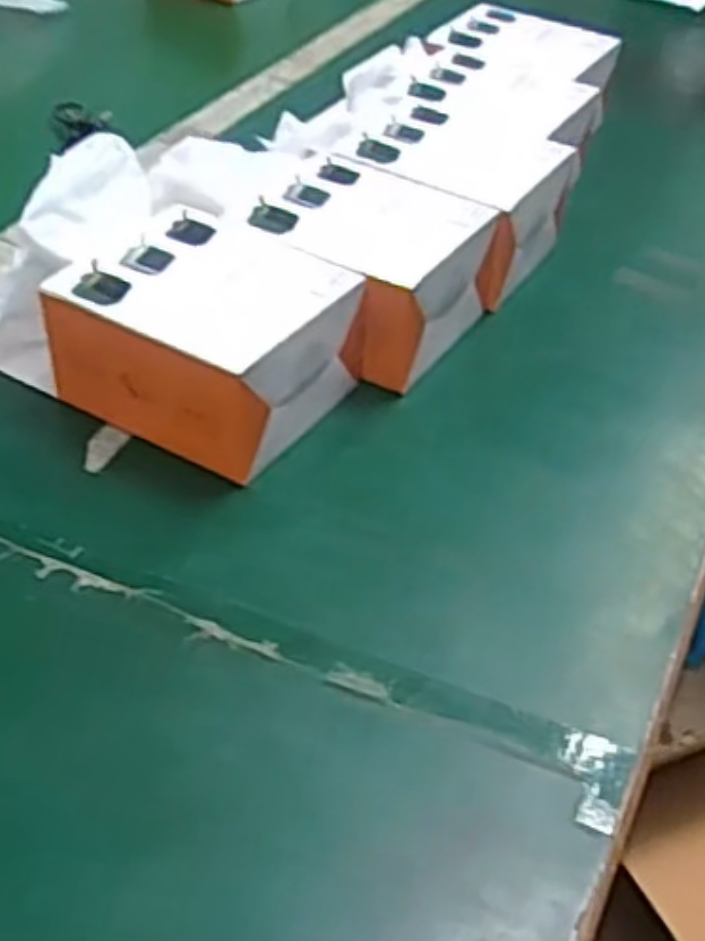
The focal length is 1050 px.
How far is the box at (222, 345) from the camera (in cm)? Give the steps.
Edge pixels: (54, 274), (339, 402)
Real size ≈ 14.6 cm
Apparent size = √((339 − 54)² + (402 − 274)²) = 312 px
Distance = focal length × real size / apparent size = 1050 × 14.6 / 312 = 49.1 cm
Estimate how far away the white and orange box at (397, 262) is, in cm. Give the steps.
Edge pixels: (293, 161), (439, 359)
Real size ≈ 12.8 cm
Apparent size = √((439 − 293)² + (359 − 161)²) = 246 px
Distance = focal length × real size / apparent size = 1050 × 12.8 / 246 = 54.6 cm
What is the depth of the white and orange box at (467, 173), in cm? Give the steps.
Edge pixels: (365, 112), (523, 280)
Real size ≈ 13.5 cm
Apparent size = √((523 − 365)² + (280 − 112)²) = 231 px
Distance = focal length × real size / apparent size = 1050 × 13.5 / 231 = 61.4 cm
